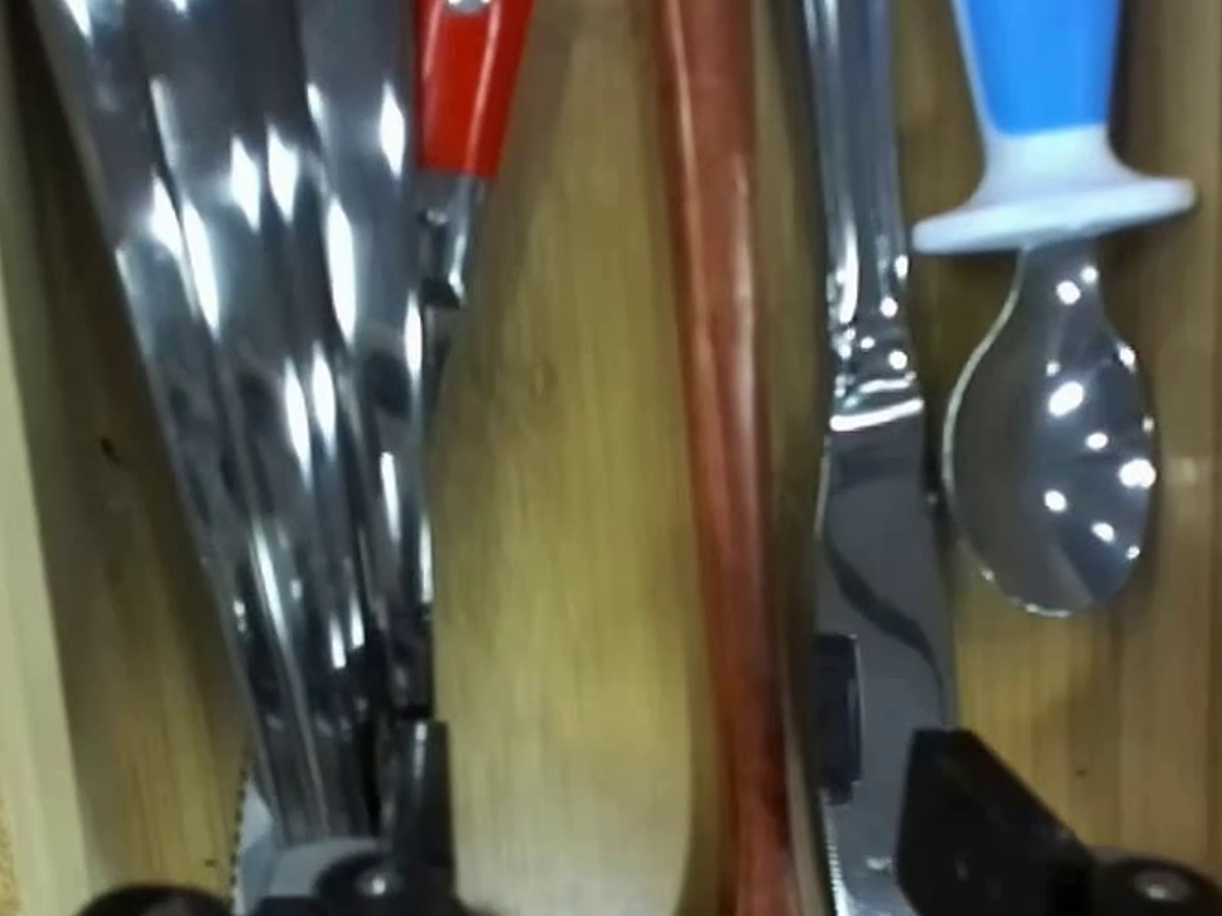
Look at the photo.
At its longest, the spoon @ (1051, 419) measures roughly 4 cm.
